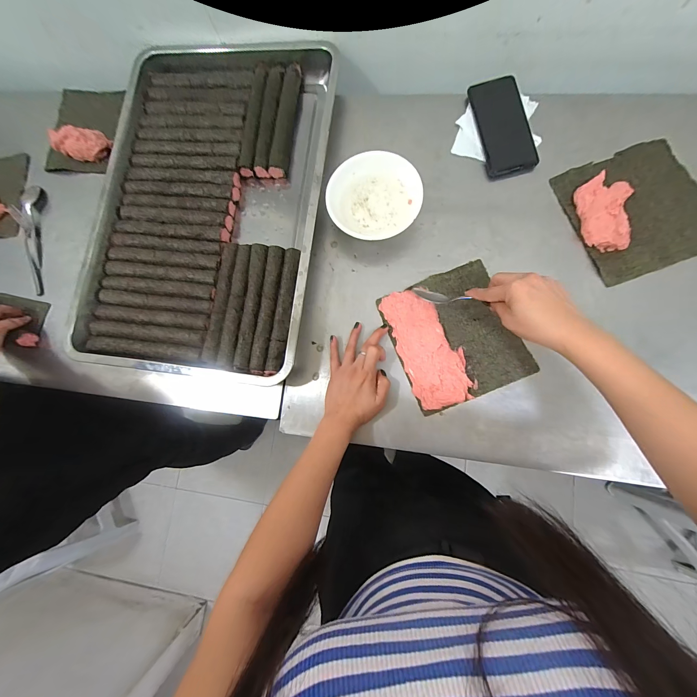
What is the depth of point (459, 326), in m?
0.44
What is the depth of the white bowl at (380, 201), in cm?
47.7
